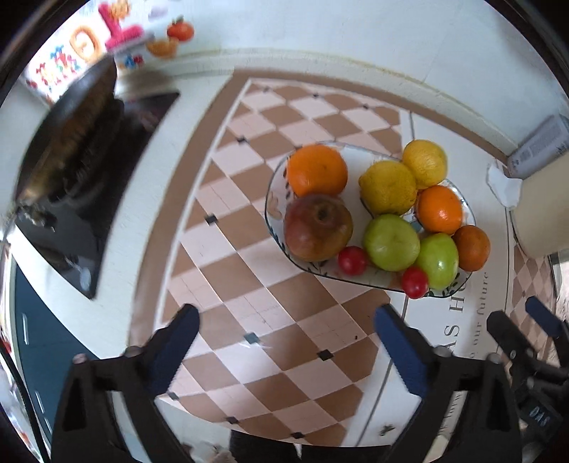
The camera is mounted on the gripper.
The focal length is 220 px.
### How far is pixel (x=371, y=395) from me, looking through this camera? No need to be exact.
~20 centimeters

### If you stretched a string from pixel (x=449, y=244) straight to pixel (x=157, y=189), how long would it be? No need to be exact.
~37 centimeters

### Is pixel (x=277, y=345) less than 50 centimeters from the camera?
yes

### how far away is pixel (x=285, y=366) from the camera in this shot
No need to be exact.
~22 centimeters

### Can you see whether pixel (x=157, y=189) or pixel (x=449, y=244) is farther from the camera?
pixel (x=157, y=189)

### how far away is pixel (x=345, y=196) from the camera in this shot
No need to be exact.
~25 centimeters

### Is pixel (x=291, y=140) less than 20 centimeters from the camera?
no

